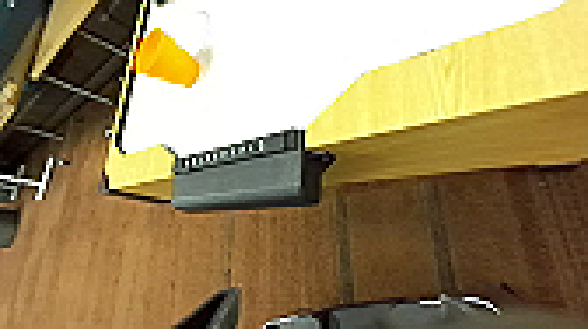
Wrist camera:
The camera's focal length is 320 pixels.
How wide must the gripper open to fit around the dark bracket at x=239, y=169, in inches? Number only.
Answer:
2.8
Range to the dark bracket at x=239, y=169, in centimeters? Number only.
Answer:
34.7
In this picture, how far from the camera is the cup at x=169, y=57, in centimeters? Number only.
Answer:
46.1
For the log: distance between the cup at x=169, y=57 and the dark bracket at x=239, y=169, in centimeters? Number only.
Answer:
23.2
